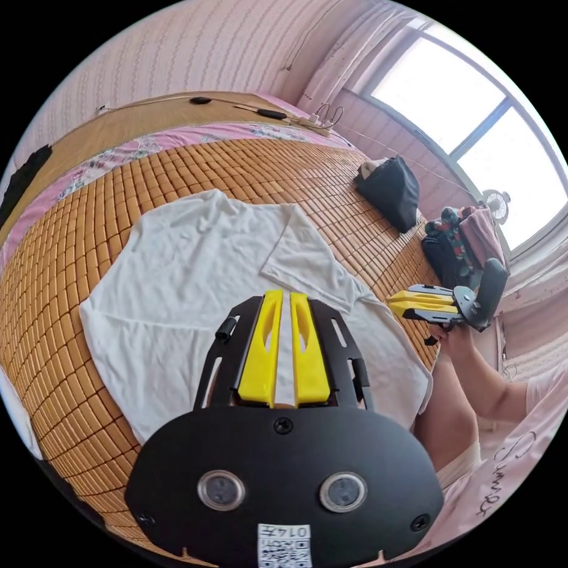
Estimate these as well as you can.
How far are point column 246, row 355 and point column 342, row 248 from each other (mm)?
The Euclidean distance from point column 246, row 355 to point column 342, row 248 measures 336 mm.

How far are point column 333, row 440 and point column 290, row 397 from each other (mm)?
The Euclidean distance from point column 333, row 440 to point column 290, row 397 measures 189 mm.

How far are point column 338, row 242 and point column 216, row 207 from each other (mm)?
The Euclidean distance from point column 338, row 242 to point column 216, row 207 measures 257 mm.

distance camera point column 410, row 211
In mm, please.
The camera sees point column 410, row 211 at a depth of 476 mm.

